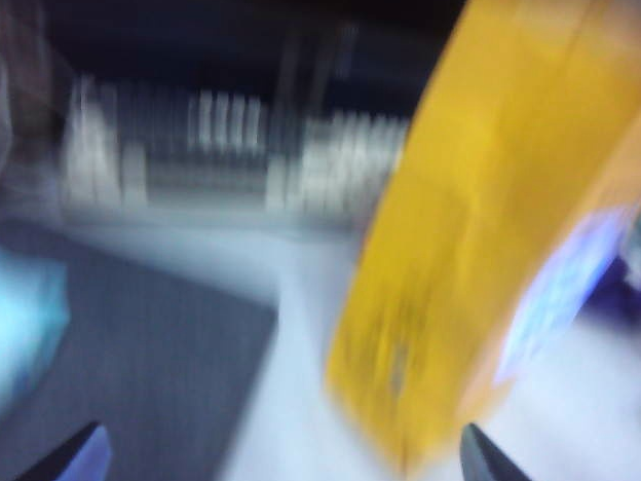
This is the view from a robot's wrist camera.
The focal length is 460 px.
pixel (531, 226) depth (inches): 8.3
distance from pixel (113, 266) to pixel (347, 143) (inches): 14.3
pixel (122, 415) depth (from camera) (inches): 12.0
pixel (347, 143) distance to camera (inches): 25.7
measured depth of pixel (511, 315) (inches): 8.9
